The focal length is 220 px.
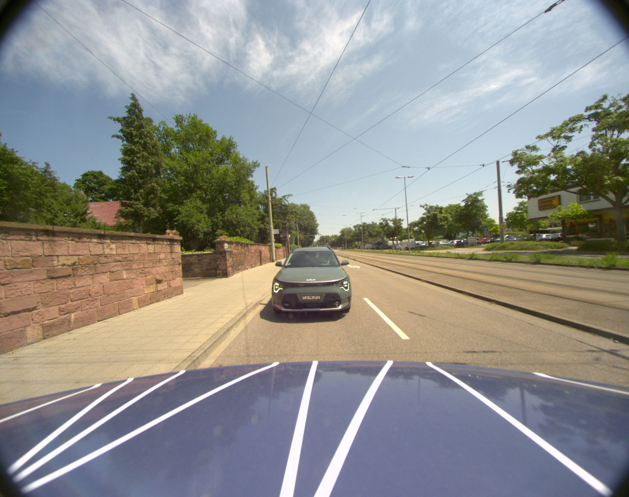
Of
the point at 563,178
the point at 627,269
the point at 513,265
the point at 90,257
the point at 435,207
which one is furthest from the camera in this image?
the point at 435,207

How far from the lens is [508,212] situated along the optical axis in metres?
51.3

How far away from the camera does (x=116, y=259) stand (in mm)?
5153

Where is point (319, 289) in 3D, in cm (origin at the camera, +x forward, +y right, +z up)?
(441, 8, -77)

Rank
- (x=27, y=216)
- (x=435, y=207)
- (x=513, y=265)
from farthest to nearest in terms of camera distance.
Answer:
1. (x=435, y=207)
2. (x=27, y=216)
3. (x=513, y=265)

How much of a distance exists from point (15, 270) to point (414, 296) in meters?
8.72

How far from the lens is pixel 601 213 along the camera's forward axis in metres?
23.5

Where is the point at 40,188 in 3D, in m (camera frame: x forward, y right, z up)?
(24.40, -30.43, 6.89)

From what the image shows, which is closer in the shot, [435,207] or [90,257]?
[90,257]

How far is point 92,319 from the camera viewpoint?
14.9 feet

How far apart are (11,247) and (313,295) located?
484 centimetres

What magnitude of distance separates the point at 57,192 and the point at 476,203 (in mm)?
59899

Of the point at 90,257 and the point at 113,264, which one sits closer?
the point at 90,257

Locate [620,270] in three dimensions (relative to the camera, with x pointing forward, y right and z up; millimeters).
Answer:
(8193, 11295, -737)

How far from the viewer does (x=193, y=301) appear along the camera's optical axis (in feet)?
23.4

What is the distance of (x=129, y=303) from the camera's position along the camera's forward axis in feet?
18.0

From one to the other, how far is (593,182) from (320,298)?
958 inches

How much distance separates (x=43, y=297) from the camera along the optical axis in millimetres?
3764

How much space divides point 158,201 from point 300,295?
14.6 m

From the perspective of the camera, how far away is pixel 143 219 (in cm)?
1324

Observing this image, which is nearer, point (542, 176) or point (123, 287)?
point (123, 287)

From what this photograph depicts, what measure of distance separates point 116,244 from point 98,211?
46908 millimetres

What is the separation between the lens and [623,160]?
52.5 feet
